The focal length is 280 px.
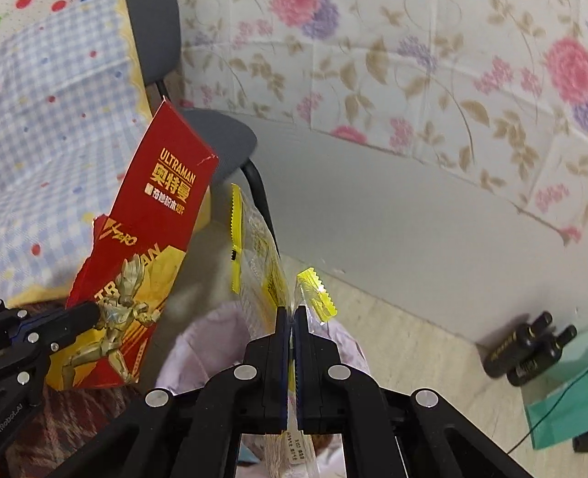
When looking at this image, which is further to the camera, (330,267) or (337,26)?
(330,267)

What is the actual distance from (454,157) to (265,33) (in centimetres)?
44.2

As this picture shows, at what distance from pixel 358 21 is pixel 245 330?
54.7 cm

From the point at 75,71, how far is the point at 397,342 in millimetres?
979

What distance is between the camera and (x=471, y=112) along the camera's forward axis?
14.15 inches

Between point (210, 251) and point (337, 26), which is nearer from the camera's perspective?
point (337, 26)

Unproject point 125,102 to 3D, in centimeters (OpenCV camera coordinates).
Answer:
(-37.0, -30.5, 49.3)

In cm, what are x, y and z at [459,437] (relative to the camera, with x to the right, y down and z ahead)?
(4.1, 4.8, 4.7)

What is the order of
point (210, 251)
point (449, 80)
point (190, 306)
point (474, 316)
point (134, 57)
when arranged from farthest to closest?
point (210, 251)
point (190, 306)
point (474, 316)
point (134, 57)
point (449, 80)

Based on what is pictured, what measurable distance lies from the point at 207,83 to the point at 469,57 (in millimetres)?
603

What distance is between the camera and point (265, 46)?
1.599 ft

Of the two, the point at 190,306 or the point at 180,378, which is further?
the point at 190,306

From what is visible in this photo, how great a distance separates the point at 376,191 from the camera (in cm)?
55.7

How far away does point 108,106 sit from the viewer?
47.1 cm

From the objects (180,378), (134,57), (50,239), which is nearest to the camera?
(50,239)

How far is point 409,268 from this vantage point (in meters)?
0.62

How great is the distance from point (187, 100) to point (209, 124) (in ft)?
1.30

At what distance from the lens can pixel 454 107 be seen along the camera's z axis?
0.37m

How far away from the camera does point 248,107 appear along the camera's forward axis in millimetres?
610

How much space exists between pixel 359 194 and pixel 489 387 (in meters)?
0.60

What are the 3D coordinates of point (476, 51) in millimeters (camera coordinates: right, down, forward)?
(280, -290, 293)

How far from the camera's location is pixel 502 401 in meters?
0.49

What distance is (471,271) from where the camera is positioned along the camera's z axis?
52.1cm
